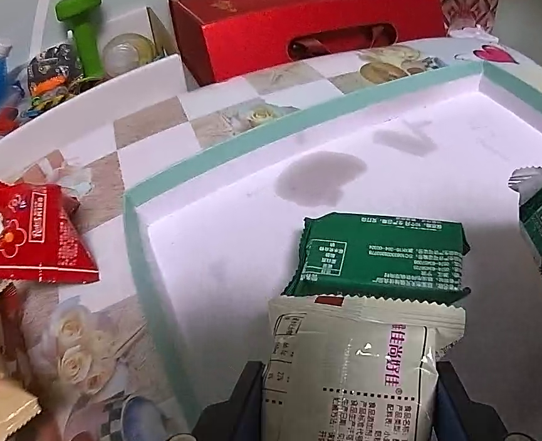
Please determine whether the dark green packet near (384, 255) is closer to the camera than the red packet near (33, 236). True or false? true
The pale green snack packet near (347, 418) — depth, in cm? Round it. around 9 cm
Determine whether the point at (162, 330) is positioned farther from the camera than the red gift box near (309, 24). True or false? false
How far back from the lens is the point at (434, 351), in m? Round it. around 0.10 m
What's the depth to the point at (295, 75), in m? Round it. around 0.33 m
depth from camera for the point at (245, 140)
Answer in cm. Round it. around 23 cm
